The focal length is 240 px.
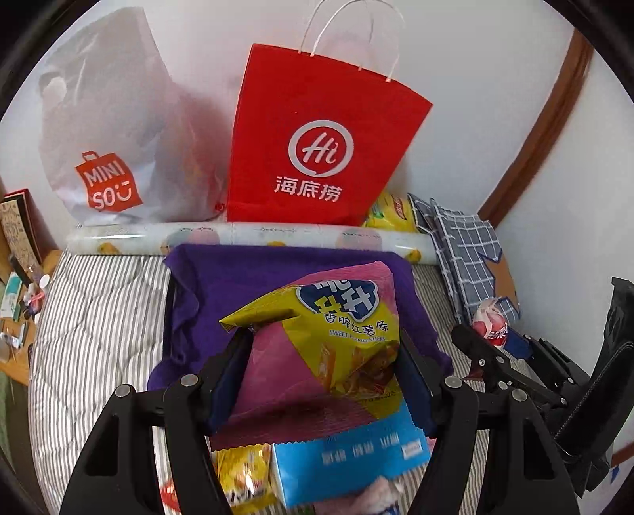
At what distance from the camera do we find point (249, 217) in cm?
35.3

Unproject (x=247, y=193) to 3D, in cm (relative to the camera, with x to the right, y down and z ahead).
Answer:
(-10.6, -10.8, 32.4)

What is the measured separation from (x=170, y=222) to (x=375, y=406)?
1.063 ft

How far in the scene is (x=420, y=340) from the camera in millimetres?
311

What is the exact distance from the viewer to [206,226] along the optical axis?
28.8 centimetres

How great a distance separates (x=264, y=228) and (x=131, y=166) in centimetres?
19.5

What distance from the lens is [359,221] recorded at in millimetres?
404

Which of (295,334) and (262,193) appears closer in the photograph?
(295,334)

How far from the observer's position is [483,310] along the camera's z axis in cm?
16.2

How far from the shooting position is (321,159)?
29.8 centimetres

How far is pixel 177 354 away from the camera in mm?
202

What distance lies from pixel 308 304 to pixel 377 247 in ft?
1.000

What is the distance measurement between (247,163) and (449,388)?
1.031 ft

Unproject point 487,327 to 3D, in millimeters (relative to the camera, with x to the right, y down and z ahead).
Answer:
(132, 46, 158)

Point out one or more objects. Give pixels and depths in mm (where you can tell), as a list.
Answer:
- red paper bag (317, 151): 288 mm
- purple towel (222, 289): 290 mm
- yellow packet (241, 475)
- white Miniso bag (115, 131)
- blue box (349, 463): 161 mm
- striped bed (99, 316)

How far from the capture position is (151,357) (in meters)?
0.211

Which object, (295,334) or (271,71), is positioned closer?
(295,334)

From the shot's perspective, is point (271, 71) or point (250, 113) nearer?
point (271, 71)
